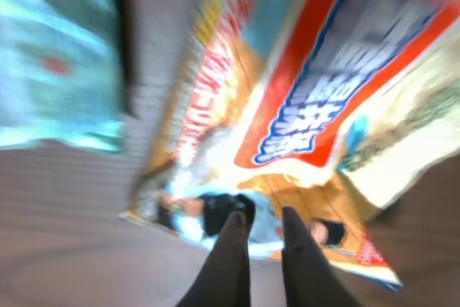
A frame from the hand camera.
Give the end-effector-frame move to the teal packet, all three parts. 7.5 centimeters to the left; 3.8 centimeters up; 3.5 centimeters forward
